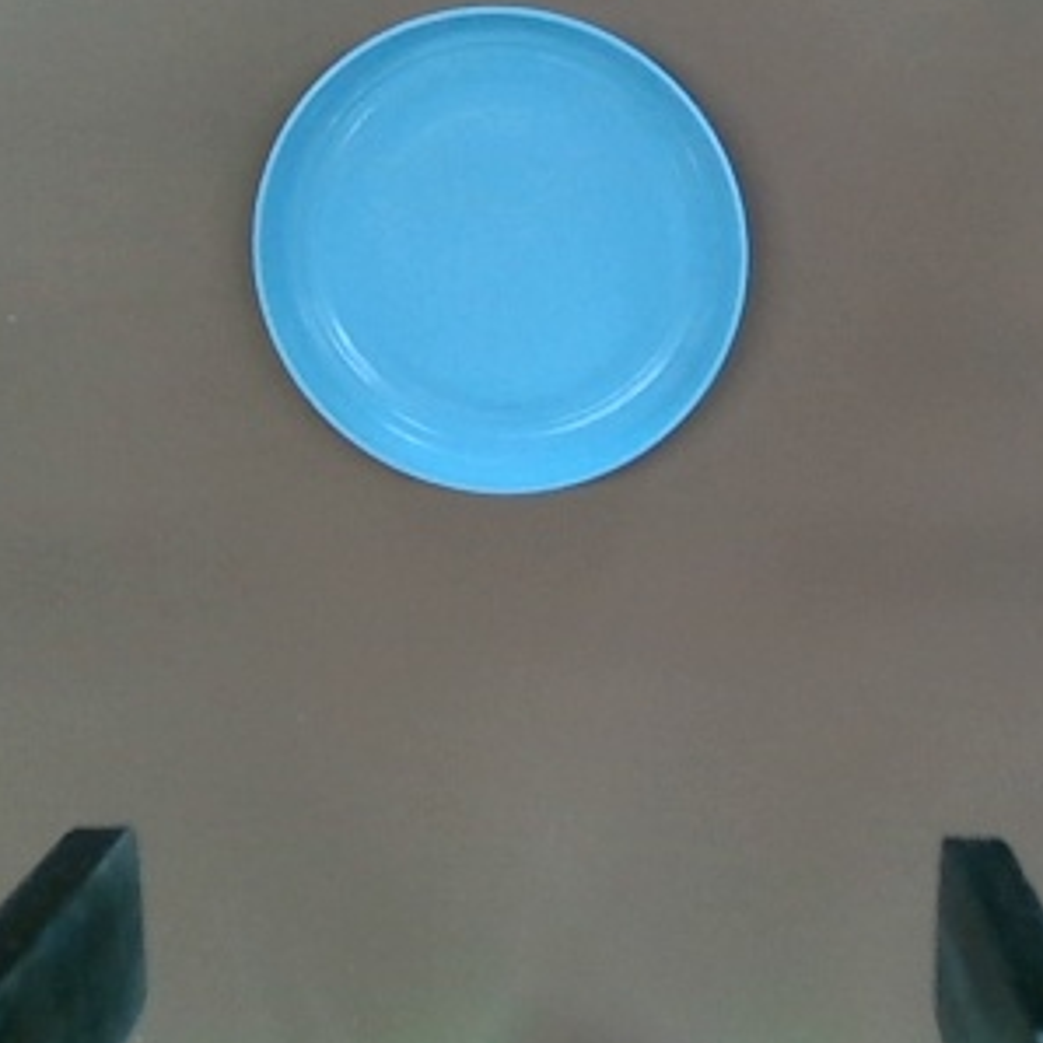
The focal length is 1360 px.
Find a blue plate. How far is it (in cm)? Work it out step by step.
Position in the image: (498, 222)
Edge pixels: (257, 250), (747, 250)
Size in pixels = 747 − 257 = 490 px
Real size ≈ 20.2 cm
Depth = focal length × real size / size in pixels = 1360 × 20.2 / 490 = 56.1 cm
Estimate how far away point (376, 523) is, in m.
0.604
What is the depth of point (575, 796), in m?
0.639
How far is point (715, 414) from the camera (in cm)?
59.3
